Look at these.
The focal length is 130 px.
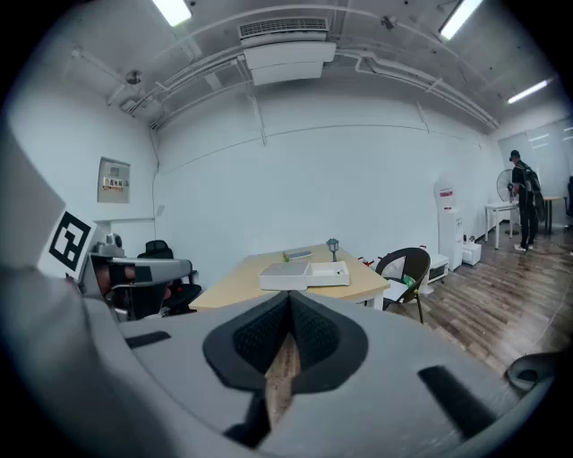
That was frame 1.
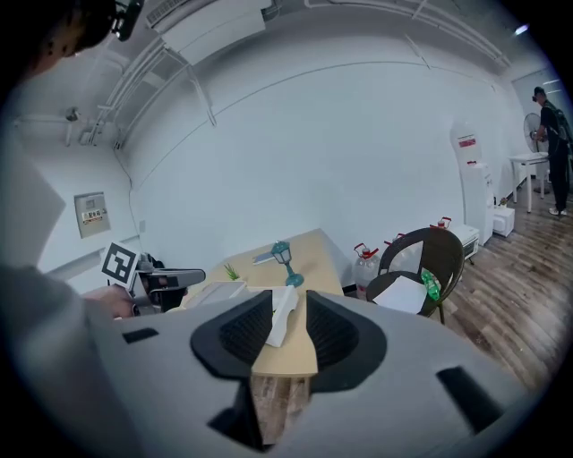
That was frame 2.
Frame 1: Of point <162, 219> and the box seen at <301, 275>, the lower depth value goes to the box seen at <301, 275>.
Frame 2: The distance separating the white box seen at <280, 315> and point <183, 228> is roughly 1.6 meters.
